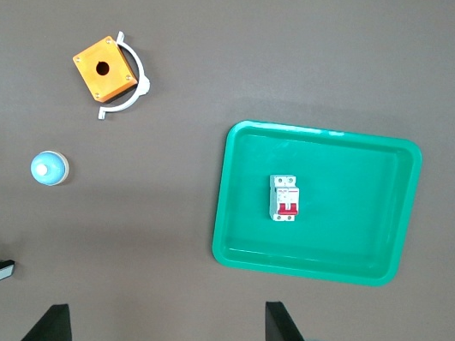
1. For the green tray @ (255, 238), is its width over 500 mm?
no
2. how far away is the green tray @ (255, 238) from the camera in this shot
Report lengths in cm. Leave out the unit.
61.7
